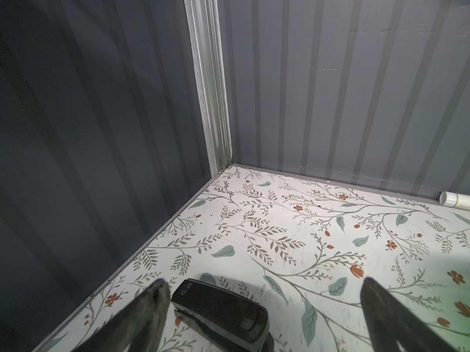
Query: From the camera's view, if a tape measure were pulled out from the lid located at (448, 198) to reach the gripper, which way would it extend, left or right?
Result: Left.
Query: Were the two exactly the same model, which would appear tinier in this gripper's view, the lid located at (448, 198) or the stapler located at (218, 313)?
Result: The lid.
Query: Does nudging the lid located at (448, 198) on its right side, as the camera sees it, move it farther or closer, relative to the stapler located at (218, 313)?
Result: Closer.
